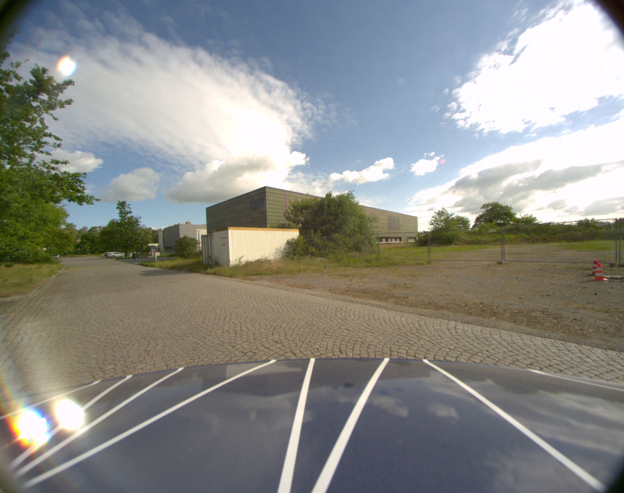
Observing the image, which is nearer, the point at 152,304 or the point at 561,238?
the point at 152,304

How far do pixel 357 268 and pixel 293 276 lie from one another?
4.52 meters

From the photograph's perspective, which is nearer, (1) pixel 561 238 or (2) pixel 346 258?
(2) pixel 346 258

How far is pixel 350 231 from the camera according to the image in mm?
21092

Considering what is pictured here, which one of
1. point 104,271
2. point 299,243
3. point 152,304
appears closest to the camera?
point 152,304

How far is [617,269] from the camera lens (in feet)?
28.3

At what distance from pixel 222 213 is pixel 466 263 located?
136 ft

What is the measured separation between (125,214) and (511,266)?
2785 inches

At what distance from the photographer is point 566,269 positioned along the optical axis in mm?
9152

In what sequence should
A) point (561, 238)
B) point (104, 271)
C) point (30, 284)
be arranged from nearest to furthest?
1. point (30, 284)
2. point (104, 271)
3. point (561, 238)

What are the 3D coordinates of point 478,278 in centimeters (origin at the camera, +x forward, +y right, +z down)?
(866, 653, 116)

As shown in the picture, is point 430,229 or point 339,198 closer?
point 339,198

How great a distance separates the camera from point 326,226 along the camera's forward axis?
71.1 feet

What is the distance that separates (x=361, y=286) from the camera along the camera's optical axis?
8.03 m

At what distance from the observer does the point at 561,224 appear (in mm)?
48070

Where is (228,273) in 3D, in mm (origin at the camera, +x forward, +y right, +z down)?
(12035, -4666, 1366)

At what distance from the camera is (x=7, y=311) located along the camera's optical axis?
6779 millimetres

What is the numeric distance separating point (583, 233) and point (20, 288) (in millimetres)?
78439

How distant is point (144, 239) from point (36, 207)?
184ft

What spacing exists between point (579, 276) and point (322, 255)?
13182 mm

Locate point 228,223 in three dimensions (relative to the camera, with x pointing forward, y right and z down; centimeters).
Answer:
(4171, -1613, -473)

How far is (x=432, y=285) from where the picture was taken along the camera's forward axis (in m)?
7.80

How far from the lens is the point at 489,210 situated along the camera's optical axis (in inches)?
2828
